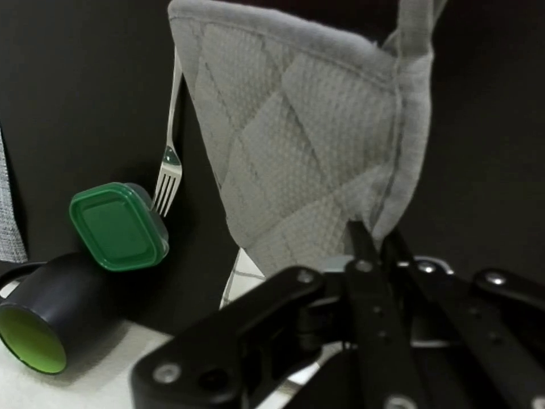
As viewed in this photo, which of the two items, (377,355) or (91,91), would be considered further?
(91,91)

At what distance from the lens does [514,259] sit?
328mm

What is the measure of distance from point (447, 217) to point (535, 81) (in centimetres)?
11.7

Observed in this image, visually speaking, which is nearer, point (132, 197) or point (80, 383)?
point (132, 197)

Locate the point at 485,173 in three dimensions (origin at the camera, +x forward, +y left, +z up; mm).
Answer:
(307, -161, 23)

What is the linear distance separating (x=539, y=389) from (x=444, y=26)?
265 mm

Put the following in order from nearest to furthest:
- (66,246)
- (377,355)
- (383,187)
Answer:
(377,355) < (383,187) < (66,246)

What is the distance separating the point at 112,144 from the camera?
420 mm

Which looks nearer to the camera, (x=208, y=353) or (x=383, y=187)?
(x=208, y=353)

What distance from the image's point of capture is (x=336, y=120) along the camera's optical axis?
6.37 inches

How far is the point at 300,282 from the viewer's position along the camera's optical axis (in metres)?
0.117

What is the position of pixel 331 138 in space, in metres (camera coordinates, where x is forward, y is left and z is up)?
(0.167, -0.024, 0.027)

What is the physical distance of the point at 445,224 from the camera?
335 mm

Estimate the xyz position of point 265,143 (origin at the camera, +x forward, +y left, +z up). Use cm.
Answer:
(19.9, 0.3, 2.9)

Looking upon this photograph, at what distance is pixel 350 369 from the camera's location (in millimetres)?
86

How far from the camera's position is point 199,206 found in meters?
0.414

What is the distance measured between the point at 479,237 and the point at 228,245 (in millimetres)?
232

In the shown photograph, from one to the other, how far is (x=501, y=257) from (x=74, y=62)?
41.3cm

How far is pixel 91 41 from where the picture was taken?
1.238ft

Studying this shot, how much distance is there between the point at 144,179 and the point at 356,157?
1.017 ft

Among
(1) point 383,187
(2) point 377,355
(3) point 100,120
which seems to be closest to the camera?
(2) point 377,355

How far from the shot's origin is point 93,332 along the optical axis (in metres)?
0.429

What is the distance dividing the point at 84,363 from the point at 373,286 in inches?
17.62
